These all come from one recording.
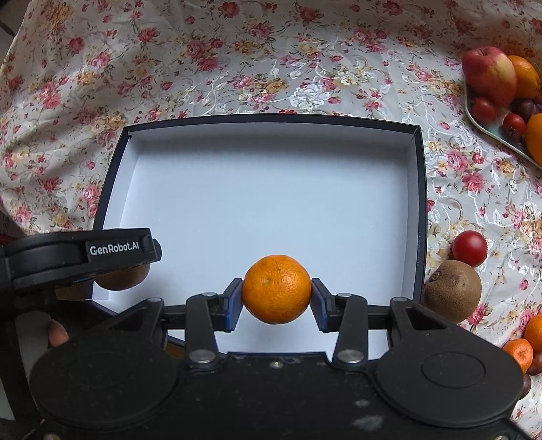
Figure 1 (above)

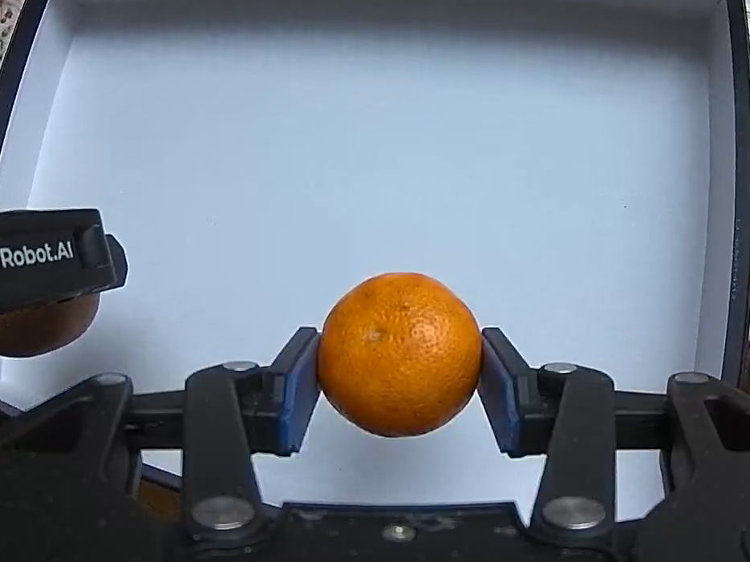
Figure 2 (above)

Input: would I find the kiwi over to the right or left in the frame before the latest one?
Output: Left.
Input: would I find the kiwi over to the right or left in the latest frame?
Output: Left.
